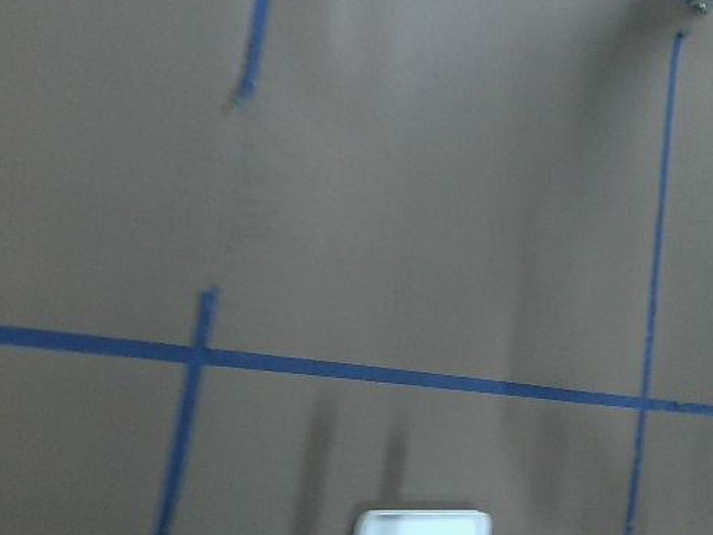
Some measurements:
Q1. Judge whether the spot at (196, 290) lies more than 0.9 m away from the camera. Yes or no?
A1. no

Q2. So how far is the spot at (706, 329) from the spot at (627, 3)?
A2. about 0.314 m

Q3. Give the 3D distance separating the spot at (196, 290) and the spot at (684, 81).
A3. about 0.485 m

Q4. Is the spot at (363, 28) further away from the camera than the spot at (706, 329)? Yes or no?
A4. no

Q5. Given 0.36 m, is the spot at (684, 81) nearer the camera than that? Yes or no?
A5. no

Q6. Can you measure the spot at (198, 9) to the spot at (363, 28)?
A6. about 0.107 m

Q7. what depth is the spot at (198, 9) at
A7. about 0.377 m

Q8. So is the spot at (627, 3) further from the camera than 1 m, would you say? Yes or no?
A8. no

